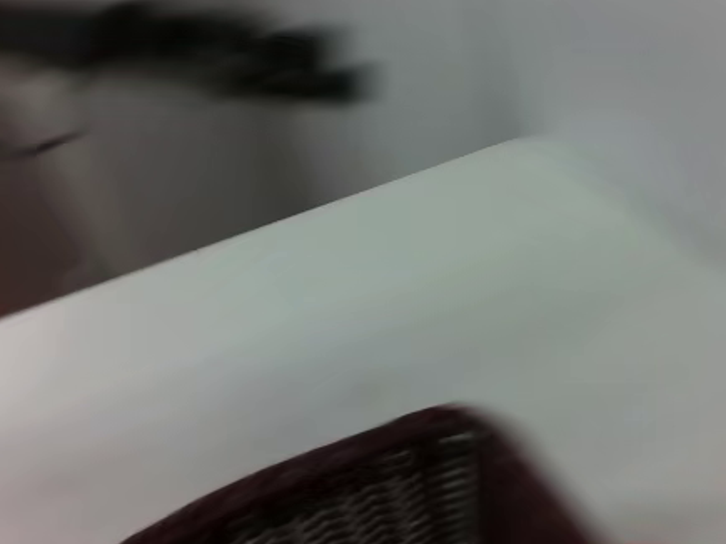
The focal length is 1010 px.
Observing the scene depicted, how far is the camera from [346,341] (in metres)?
0.76

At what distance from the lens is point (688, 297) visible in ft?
2.29

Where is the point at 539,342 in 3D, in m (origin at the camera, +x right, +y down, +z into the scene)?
(0.124, 0.050, 0.703)

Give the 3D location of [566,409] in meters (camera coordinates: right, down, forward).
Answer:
(0.129, 0.087, 0.640)

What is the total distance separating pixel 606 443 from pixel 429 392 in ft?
0.43

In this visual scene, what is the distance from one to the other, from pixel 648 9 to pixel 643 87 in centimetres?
6.4

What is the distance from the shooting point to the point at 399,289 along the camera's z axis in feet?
2.64

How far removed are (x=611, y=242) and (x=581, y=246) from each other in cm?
2.3

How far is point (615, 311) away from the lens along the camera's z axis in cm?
70.8

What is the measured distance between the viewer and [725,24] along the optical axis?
0.61 metres

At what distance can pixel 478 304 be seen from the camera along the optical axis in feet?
2.49

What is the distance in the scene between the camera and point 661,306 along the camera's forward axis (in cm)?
70.0

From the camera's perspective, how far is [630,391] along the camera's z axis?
0.64 metres

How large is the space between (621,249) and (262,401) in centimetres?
29.3

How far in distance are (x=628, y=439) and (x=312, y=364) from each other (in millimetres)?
246

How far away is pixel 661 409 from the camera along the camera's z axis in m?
0.62

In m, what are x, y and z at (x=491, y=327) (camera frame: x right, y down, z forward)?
(0.093, 0.041, 0.730)

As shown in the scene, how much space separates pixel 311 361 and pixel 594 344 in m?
0.21
